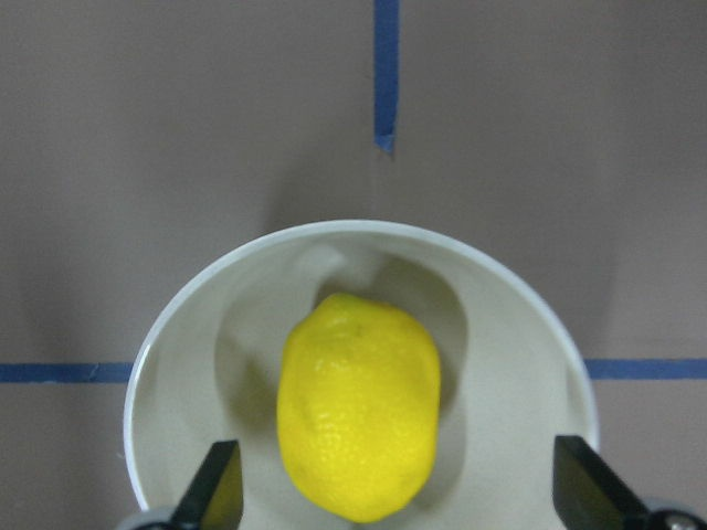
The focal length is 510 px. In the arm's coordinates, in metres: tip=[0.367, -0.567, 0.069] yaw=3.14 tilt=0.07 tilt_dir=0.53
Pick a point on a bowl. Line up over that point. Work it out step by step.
Bowl: at (202, 387)
Spot straight below the gripper: (393, 432)
Error right in the picture ≈ -0.074 m
Error up in the picture ≈ 0.006 m
Picture right, in the arm's axes = (cos(yaw), sin(yaw)) = (cos(3.14), sin(3.14)) = (-1.000, 0.002)
Picture up, in the arm's axes = (-sin(yaw), cos(yaw)) = (-0.002, -1.000)
Move = error right * picture right + error up * picture up = -0.074 * (-1.000, 0.002) + 0.006 * (-0.002, -1.000) = (0.074, -0.006) m
Target = tip + move = (0.367, -0.567) + (0.074, -0.006) = (0.441, -0.573) m
Length of the move = sqrt(0.074^2 + (-0.006)^2) = 0.074 m
Lined up before moving (within 0.02 m)? 0.074 >= 0.02, so no
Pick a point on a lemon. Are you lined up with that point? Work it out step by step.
Lemon: at (359, 375)
Spot straight below the gripper: (393, 432)
Error right in the picture ≈ -0.011 m
Error up in the picture ≈ 0.019 m
Picture right, in the arm's axes = (cos(yaw), sin(yaw)) = (cos(3.14), sin(3.14)) = (-1.000, 0.002)
Picture up, in the arm's axes = (-sin(yaw), cos(yaw)) = (-0.002, -1.000)
Move = error right * picture right + error up * picture up = -0.011 * (-1.000, 0.002) + 0.019 * (-0.002, -1.000) = (0.011, -0.019) m
Target = tip + move = (0.367, -0.567) + (0.011, -0.019) = (0.378, -0.586) m
Length of the move = sqrt(0.011^2 + (-0.019)^2) = 0.022 m
Lined up (within 0.02 m)? 0.022 >= 0.02, so no
